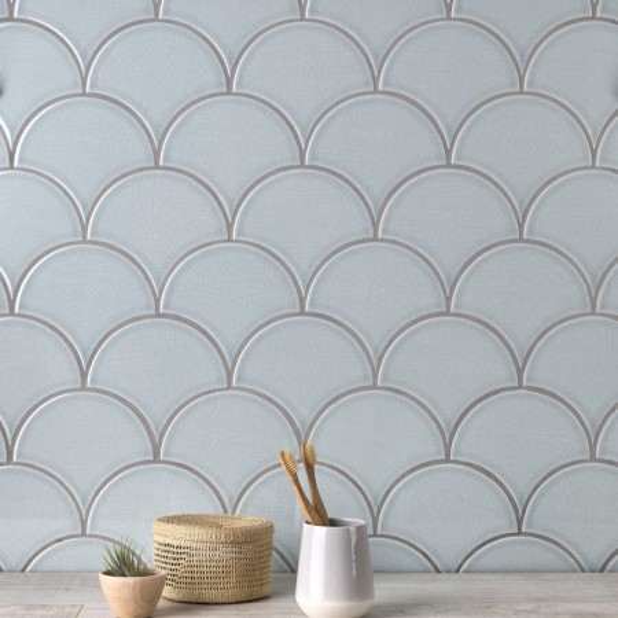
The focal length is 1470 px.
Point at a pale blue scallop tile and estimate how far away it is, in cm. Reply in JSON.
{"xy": [449, 69], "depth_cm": 169.4}
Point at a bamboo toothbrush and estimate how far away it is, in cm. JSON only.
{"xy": [312, 479], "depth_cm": 158.2}
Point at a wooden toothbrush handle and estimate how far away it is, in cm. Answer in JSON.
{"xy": [316, 496], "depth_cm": 157.9}
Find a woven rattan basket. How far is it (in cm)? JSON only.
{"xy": [214, 556], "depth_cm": 157.0}
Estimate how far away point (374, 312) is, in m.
1.691
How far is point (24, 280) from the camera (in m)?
1.681
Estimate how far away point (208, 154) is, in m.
1.684
